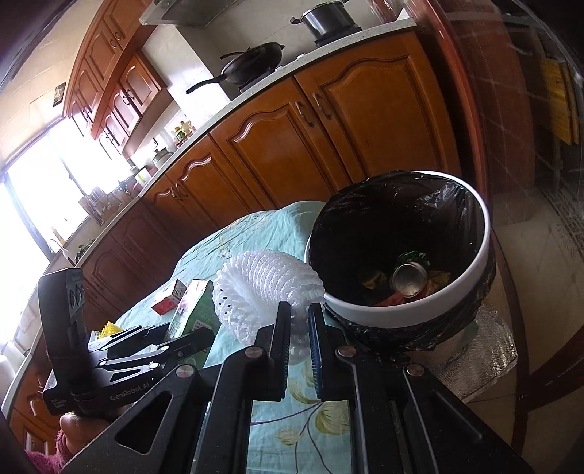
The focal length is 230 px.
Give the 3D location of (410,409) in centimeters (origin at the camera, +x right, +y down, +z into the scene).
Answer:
(3.4, 4.8, 4.9)

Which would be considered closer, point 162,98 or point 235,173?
point 235,173

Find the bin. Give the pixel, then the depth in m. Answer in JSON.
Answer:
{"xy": [470, 291], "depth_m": 0.136}

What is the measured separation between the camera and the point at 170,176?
1078 mm

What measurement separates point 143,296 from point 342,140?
4.900 feet

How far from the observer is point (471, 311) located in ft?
0.439

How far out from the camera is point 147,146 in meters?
1.609

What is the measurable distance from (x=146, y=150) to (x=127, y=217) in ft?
2.934

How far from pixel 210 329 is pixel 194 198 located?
1.155 meters

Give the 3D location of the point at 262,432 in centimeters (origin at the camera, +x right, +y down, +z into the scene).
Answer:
(-2.9, 15.8, 14.7)

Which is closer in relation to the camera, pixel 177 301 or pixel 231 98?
pixel 177 301

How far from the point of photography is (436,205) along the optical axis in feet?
0.785

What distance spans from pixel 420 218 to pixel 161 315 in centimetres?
51.6

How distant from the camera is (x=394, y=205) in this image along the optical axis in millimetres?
274

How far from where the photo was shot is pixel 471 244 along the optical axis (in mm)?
196

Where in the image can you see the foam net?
(266, 283)

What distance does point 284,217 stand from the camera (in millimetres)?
407

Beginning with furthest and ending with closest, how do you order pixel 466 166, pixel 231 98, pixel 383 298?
1. pixel 231 98
2. pixel 466 166
3. pixel 383 298

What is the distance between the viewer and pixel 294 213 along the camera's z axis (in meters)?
0.404
